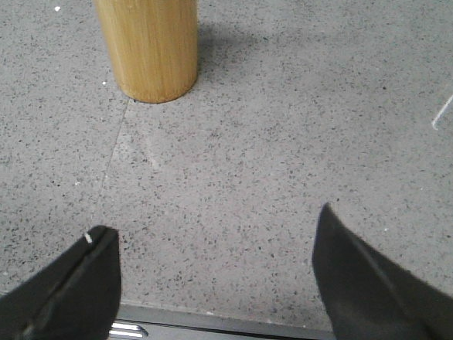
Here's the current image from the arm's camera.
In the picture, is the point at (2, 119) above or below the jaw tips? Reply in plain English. In the picture, the point at (2, 119) is above the jaw tips.
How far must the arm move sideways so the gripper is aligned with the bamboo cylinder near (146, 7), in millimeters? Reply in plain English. The lateral offset of the bamboo cylinder near (146, 7) from the gripper fingertips is 47 mm left.
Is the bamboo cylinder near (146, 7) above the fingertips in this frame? Yes.
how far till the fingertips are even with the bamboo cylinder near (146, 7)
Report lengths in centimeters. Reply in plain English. For the fingertips to be even with the bamboo cylinder near (146, 7), the arm must advance 19 cm.
